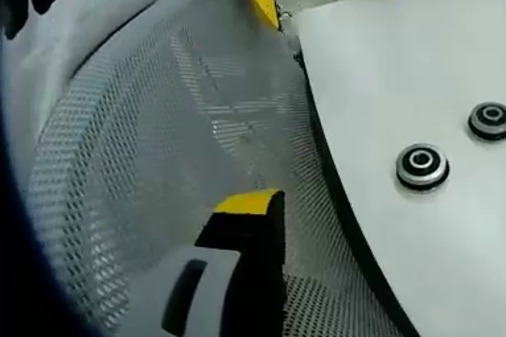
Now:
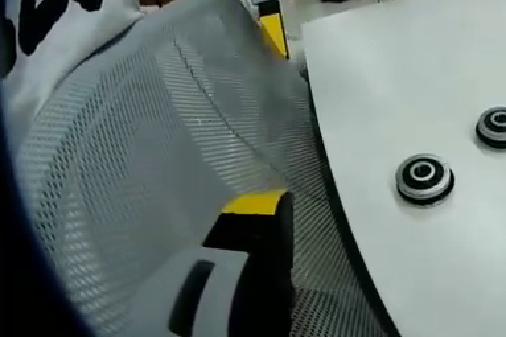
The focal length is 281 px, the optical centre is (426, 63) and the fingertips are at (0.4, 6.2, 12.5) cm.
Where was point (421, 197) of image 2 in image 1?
[419, 184]
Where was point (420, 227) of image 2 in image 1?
[419, 213]
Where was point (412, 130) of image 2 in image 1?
[407, 120]
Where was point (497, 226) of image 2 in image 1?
[489, 212]
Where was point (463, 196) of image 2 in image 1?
[457, 184]
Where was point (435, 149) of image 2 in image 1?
[431, 139]
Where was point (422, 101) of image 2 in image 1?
[416, 93]
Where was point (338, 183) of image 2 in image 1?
[338, 167]
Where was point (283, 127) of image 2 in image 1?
[283, 115]
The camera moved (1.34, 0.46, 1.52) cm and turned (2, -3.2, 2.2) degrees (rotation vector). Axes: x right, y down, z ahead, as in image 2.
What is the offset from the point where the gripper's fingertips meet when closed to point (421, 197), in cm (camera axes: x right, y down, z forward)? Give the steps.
Match in image 1: (419, 184)
Lens distortion: large, but it has little effect on this depth
Without the rotation = (419, 184) rotated by (-2, 3.2, -2.2) degrees = (440, 196)
Shift in x = 440 - 421 = 19 px
Pixels from centre = 440 - 426 = 14 px
Depth = (focal length * move right - pixels from centre * move ahead) / shift = (281 * 1.34 - 14 * 1.52) / 19 = (376.54 - 21.28) / 19 = 355.26 / 19 = 18.7 cm
Right of the camera ≈ -0.4 cm
Down from the camera ≈ 9.7 cm
From the fingertips = (right, down, depth) - fingertips = (-0.4, 9.7, 18.7) - (0.4, 6.2, 12.5) = (-0.8, 3.5, 6.2) cm
Between the fingers? no
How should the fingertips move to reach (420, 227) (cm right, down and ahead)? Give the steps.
Match in image 1: (419, 213)
Lens distortion: large, but it has little effect on this depth
Without the rotation = (419, 213) rotated by (-2, 3.2, -2.2) degrees = (441, 226)
Shift in x = 441 - 420 = 21 px
Pixels from centre = 441 - 426 = 15 px
Depth = (focal length * move right - pixels from centre * move ahead) / shift = (281 * 1.34 - 15 * 1.52) / 21 = (376.54 - 22.8) / 21 = 353.74 / 21 = 16.8 cm
Right of the camera ≈ -0.4 cm
Down from the camera ≈ 11.2 cm
From the fingertips = (right, down, depth) - fingertips = (-0.4, 11.2, 16.8) - (0.4, 6.2, 12.5) = (-0.8, 5.0, 4.3) cm
Between the fingers? no
